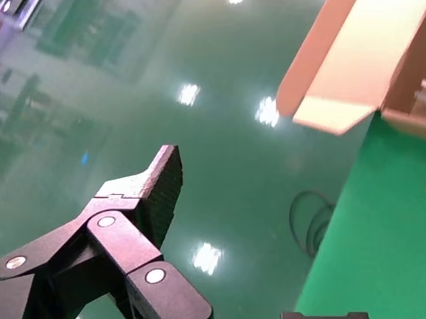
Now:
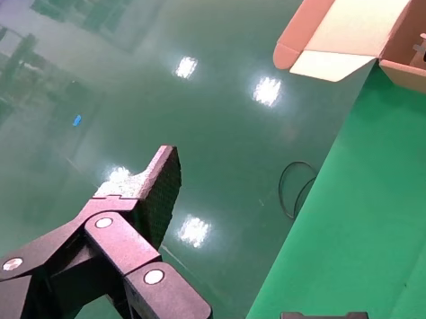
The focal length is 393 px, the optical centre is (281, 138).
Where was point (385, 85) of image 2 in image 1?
[388, 133]
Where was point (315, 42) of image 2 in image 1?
[316, 88]
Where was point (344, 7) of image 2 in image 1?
[342, 51]
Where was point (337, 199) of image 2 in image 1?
[349, 250]
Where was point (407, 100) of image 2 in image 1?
[412, 147]
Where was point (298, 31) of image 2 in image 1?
[298, 77]
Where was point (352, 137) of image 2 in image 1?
[360, 186]
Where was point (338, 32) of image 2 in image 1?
[338, 77]
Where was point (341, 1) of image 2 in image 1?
[339, 45]
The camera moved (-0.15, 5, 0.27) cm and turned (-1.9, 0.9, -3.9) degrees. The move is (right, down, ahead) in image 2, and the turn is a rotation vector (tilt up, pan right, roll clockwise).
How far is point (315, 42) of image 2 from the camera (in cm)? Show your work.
Same point in image 1: (316, 88)
Lens distortion: small
With the camera's turn undone = (316, 88) rotated by (1.9, -0.9, 3.9) degrees = (314, 77)
Parallax in y = 77 - 42 = 35 px
Pixels from centre = 77 - 138 = -61 px
Depth = (focal length · move down - pixels from centre · move ahead) / parallax = (393 · 5 - (-61) · 0.27) / 35 = (1965 - (-16.47)) / 35 = 1981.47 / 35 = 56.6 cm
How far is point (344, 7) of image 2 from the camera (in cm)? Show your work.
Same point in image 1: (342, 51)
Lens distortion: small
With the camera's turn undone = (342, 51) rotated by (1.9, -0.9, 3.9) degrees = (342, 42)
Parallax in y = 42 - 7 = 35 px
Pixels from centre = 42 - 138 = -96 px
Depth = (focal length · move down - pixels from centre · move ahead) / parallax = (393 · 5 - (-96) · 0.27) / 35 = (1965 - (-25.92)) / 35 = 1990.92 / 35 = 56.9 cm
